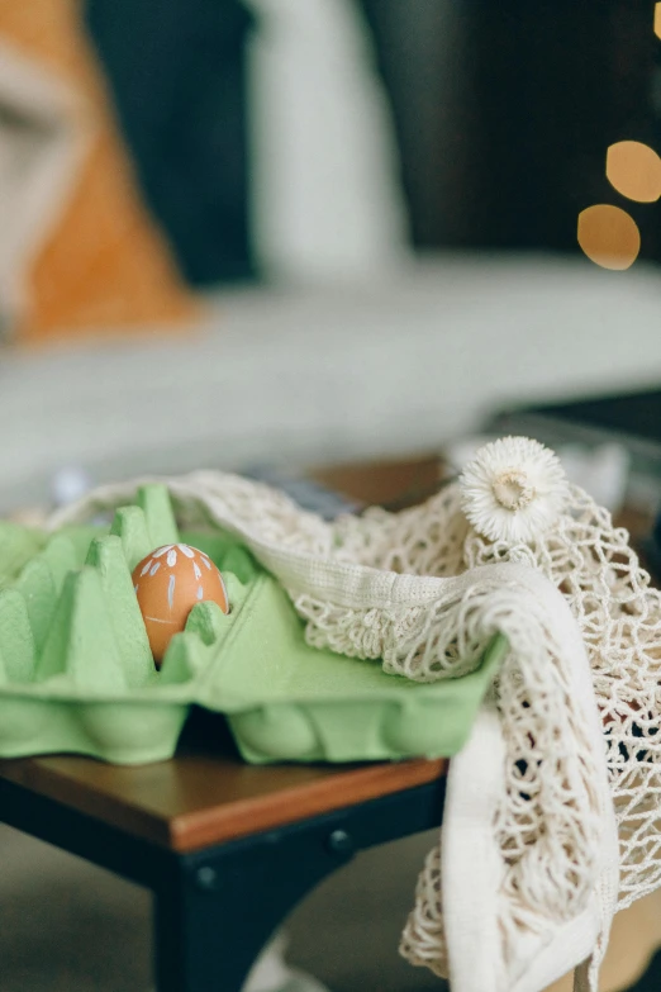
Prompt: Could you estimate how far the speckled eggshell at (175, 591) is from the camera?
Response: Approximately 78.5 centimeters.

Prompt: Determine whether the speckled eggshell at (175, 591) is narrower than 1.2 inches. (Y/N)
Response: N.

